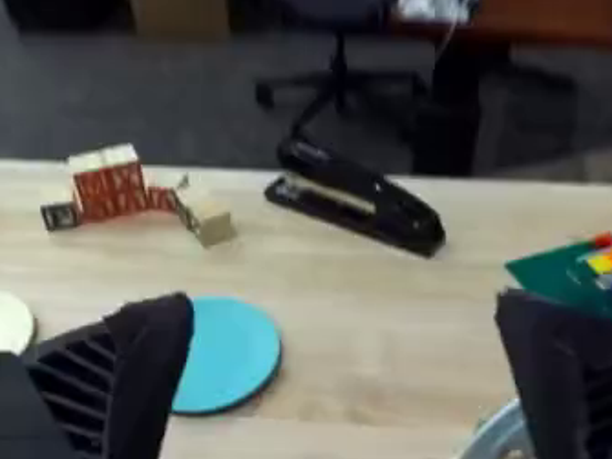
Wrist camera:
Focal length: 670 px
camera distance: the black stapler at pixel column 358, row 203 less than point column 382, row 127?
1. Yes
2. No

1

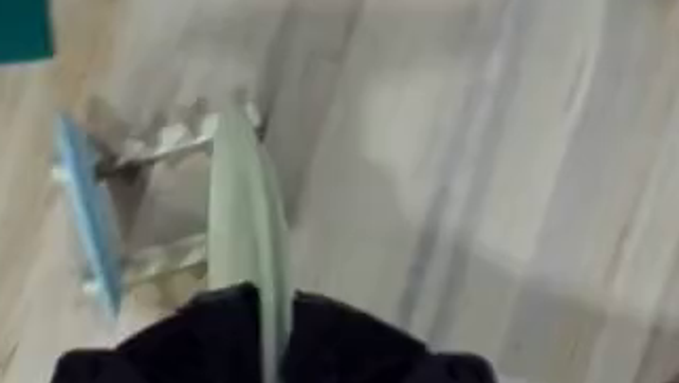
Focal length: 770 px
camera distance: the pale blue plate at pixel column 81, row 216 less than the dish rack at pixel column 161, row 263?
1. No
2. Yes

2

